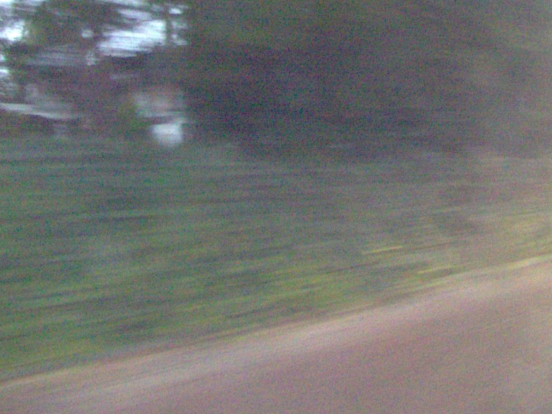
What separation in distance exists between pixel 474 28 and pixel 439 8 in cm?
40

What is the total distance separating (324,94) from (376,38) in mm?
646

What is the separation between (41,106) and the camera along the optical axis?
33.0 feet

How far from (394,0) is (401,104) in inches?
43.8

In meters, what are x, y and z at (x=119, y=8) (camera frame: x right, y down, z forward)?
(-0.87, -1.06, 3.46)

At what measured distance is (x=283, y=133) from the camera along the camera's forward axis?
4.73 metres

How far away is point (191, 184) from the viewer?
4.21 meters

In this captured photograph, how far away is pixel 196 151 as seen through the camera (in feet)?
14.1

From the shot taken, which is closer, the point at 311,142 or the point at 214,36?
the point at 214,36

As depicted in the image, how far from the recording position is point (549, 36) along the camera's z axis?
5.72 metres

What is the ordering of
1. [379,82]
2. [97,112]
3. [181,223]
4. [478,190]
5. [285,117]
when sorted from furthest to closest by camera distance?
1. [97,112]
2. [478,190]
3. [379,82]
4. [285,117]
5. [181,223]

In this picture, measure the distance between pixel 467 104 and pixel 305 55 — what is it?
1.66 m

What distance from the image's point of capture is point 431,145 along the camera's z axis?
225 inches

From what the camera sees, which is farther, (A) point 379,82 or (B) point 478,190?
(B) point 478,190

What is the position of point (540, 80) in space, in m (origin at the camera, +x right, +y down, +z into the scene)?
(2.90, -1.32, 6.60)

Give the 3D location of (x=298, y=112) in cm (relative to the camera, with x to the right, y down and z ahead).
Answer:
(17, -71, 481)

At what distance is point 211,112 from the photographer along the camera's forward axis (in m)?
4.56

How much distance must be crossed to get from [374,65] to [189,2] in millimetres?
2215

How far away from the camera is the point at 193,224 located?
4199 millimetres

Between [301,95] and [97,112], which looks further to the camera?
[97,112]

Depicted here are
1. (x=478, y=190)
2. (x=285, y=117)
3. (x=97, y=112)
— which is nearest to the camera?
(x=285, y=117)

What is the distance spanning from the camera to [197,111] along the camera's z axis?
4636 millimetres

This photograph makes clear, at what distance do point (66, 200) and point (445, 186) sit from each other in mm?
3599
